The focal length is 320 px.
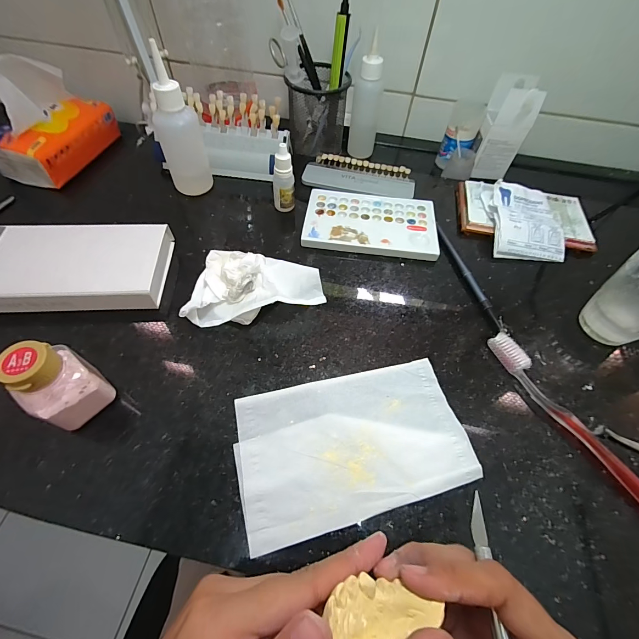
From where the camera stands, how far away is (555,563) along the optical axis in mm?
212

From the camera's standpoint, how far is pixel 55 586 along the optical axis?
0.955 m

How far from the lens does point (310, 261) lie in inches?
13.82

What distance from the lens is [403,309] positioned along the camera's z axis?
321mm

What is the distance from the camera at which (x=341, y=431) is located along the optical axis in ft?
0.815

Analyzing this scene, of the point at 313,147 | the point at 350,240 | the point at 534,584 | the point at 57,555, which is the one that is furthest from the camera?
the point at 57,555

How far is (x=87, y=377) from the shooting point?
230mm

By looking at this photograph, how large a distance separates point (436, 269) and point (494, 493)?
21.7 centimetres

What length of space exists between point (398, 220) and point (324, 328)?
0.562 ft

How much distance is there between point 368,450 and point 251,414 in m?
0.095

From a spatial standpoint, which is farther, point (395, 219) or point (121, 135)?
point (121, 135)

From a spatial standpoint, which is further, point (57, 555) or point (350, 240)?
point (57, 555)

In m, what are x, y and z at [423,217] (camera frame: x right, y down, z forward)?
(0.125, -0.123, 0.384)

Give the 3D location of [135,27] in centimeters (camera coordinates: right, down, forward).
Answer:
(-22.5, -35.7, 39.0)

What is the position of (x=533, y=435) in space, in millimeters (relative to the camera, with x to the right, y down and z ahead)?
(172, 94, 257)

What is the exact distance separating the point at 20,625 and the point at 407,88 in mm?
1581

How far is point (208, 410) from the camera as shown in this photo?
0.256 meters

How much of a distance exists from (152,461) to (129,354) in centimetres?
9.8

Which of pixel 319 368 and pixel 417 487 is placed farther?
pixel 319 368

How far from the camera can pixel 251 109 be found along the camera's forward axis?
1.284ft

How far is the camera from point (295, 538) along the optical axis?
8.37 inches

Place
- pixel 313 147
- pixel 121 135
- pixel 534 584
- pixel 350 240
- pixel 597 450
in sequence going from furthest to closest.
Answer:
pixel 121 135, pixel 313 147, pixel 350 240, pixel 597 450, pixel 534 584

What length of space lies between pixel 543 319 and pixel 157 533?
1.246 feet
